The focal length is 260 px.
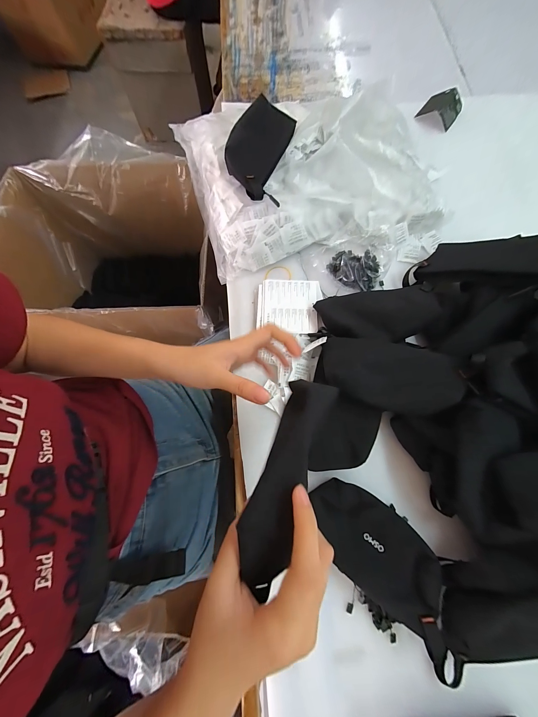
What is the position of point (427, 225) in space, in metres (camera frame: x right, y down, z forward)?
(0.304, -0.256, 0.501)

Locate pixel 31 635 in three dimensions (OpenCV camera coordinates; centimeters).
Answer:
(-15.8, 18.4, 17.3)

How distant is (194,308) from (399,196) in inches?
19.29

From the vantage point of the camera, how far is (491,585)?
292mm

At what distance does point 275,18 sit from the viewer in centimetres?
76.7

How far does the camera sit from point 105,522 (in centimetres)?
25.7

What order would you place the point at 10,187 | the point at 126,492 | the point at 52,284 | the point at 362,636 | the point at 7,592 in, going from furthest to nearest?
the point at 52,284 → the point at 10,187 → the point at 362,636 → the point at 126,492 → the point at 7,592

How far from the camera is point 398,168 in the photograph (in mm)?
500

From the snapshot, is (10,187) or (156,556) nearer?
(156,556)

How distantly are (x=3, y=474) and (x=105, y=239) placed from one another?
1127 mm

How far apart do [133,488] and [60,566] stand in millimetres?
90

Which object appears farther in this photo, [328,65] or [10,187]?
[10,187]

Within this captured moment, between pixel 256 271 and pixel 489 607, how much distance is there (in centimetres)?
54.2

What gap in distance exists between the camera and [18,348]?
0.279 meters

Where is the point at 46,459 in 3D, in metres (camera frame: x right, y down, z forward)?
(-0.174, 0.079, 0.204)

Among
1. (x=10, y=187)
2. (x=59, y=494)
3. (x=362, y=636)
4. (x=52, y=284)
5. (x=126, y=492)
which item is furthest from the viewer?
(x=52, y=284)

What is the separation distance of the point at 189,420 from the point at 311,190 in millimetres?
456

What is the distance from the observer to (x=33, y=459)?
196 mm

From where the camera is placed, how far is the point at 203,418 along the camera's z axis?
441mm

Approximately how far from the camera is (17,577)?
17.3cm

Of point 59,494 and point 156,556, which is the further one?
point 156,556

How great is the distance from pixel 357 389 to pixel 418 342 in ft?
0.495

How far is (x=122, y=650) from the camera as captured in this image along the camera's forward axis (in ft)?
1.486
